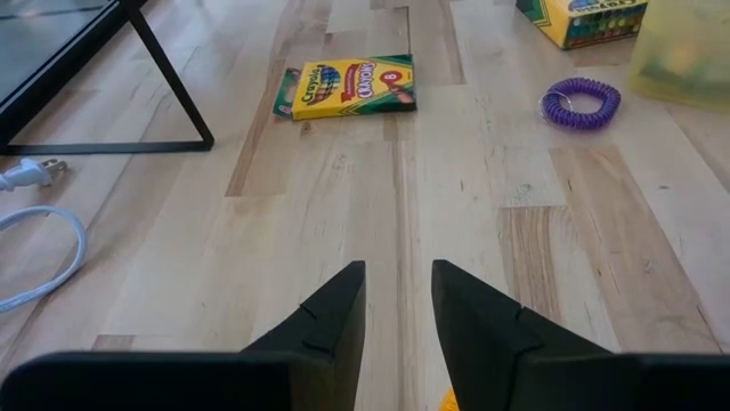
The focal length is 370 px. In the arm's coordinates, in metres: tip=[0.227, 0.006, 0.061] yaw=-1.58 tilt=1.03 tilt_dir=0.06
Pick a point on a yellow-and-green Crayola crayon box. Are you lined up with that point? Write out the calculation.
Yellow-and-green Crayola crayon box: at (350, 86)
Going straight down, the gripper lands at: (412, 357)
Offset right in the image: about -0.034 m
Offset up in the image: about 0.212 m
Image right, in the arm's axes = (cos(yaw), sin(yaw)) = (cos(-1.58), sin(-1.58)) = (-0.009, -1.000)
Image up, in the arm's axes = (-sin(yaw), cos(yaw)) = (1.000, -0.009)
Move = offset right * image right + offset up * image up = -0.034 * (-0.009, -1.000) + 0.212 * (1.000, -0.009) = (0.212, 0.032) m
Target = tip + move = (0.227, 0.006) + (0.212, 0.032) = (0.439, 0.038) m
Distance to move = sqrt(0.212^2 + 0.032^2) = 0.214 m
Lined up (within 0.02 m)? 0.214 >= 0.02, so no
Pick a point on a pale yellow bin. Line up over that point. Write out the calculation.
Pale yellow bin: at (680, 62)
Going straight down, the gripper lands at: (412, 357)
Offset right in the image: about 0.184 m
Offset up in the image: about 0.164 m
Image right, in the arm's axes = (cos(yaw), sin(yaw)) = (cos(-1.58), sin(-1.58)) = (-0.009, -1.000)
Image up, in the arm's axes = (-sin(yaw), cos(yaw)) = (1.000, -0.009)
Move = offset right * image right + offset up * image up = 0.184 * (-0.009, -1.000) + 0.164 * (1.000, -0.009) = (0.162, -0.185) m
Target = tip + move = (0.227, 0.006) + (0.162, -0.185) = (0.389, -0.179) m
Distance to move = sqrt(0.162^2 + (-0.185)^2) = 0.246 m
Already lined up (within 0.02 m)? 0.246 >= 0.02, so no
